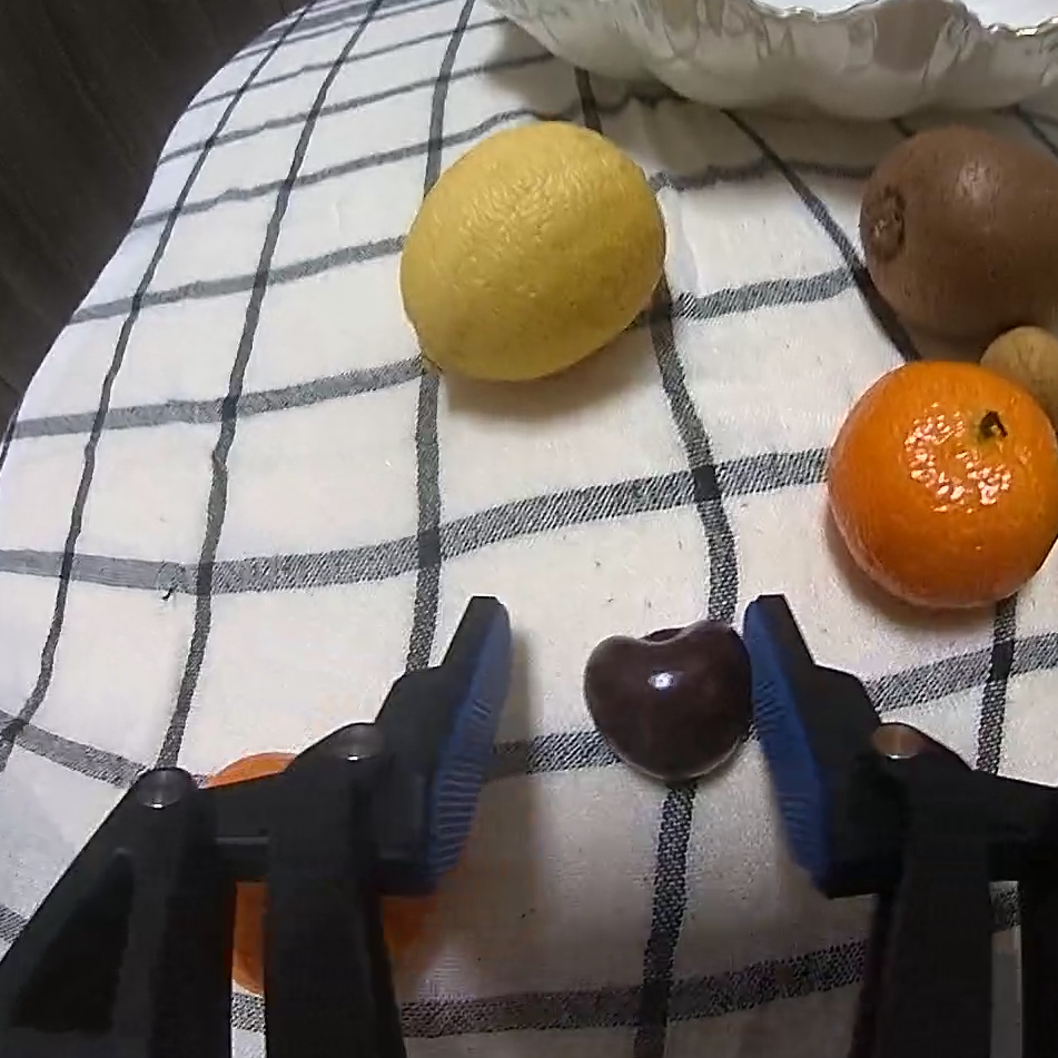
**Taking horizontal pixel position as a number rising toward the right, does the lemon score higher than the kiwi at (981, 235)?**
No

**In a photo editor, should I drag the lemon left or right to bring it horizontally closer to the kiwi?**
Right

